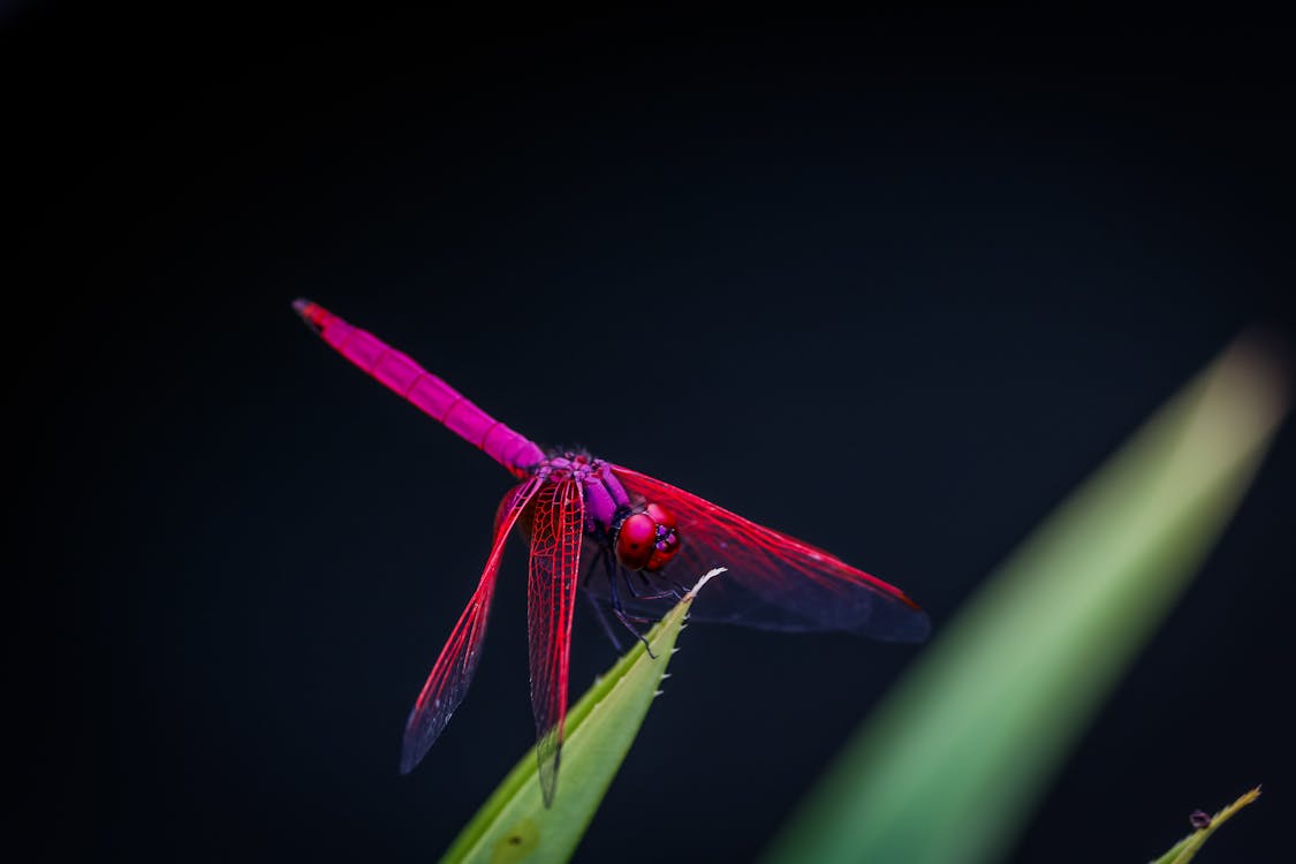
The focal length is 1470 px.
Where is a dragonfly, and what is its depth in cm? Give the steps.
Position in the image: (614, 553)
Edges: (293, 304), (925, 636)
Size in pixels = sqrt((925 - 293)^2 + (636 - 304)^2) = 714 px
Physical size: about 5.2 cm
Depth = focal length * physical size / size in pixels = 1470 * 5.2 / 714 = 10.7 cm
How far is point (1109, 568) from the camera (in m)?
0.101
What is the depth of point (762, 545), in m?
0.107
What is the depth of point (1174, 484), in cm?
10.2
